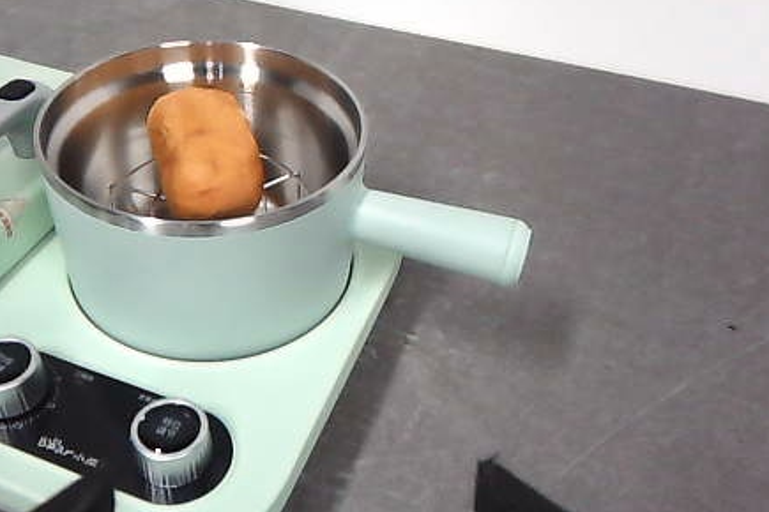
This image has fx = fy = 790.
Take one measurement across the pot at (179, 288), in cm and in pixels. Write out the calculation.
Physical size ≈ 15.4 cm
Edges: (241, 42), (317, 321)
Size in the image = √((317 - 241)² + (321 - 42)²) = 289 px
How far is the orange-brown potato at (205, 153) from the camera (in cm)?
37.9
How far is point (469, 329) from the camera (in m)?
0.480
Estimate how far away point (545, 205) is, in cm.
56.7
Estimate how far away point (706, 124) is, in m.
0.646
